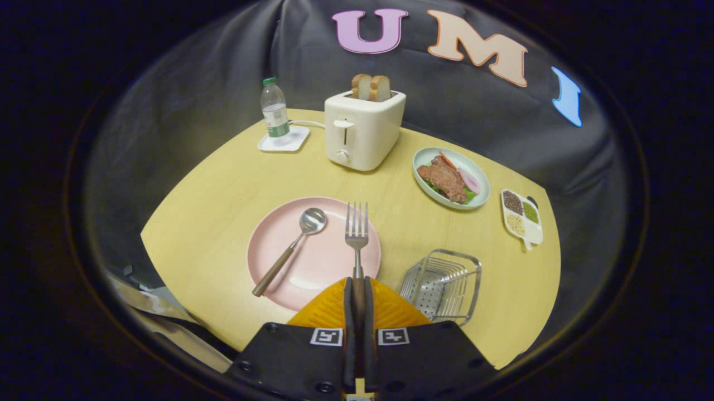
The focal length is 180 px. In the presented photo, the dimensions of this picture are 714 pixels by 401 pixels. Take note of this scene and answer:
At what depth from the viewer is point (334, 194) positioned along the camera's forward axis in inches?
14.36

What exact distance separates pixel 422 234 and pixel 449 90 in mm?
548

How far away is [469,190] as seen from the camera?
36.1 cm

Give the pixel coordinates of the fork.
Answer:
(356, 234)

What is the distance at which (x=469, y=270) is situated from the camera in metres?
0.273

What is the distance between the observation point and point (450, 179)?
0.344 metres

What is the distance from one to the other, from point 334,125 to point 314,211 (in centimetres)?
18.1

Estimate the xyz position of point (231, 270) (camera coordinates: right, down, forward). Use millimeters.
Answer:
(-228, 128, 244)

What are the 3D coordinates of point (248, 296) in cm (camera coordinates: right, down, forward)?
(-18.4, 16.7, 22.2)

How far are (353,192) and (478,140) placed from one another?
1.747 feet

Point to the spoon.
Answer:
(312,220)

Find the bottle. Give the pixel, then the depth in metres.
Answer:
(275,114), 0.364 metres

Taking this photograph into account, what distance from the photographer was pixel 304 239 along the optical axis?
11.44 inches

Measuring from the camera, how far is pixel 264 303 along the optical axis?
0.219 m

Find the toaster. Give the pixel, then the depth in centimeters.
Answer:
(363,131), 30.4 centimeters

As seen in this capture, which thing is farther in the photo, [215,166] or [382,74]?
[382,74]

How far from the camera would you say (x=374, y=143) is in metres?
0.331

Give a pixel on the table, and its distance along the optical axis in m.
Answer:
(212, 211), 0.313 m

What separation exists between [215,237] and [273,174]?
21.3 cm

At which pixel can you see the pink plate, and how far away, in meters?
[279,245], 0.275 meters

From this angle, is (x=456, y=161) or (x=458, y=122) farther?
(x=458, y=122)

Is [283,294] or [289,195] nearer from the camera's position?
[283,294]

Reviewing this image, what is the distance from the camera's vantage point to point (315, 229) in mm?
296
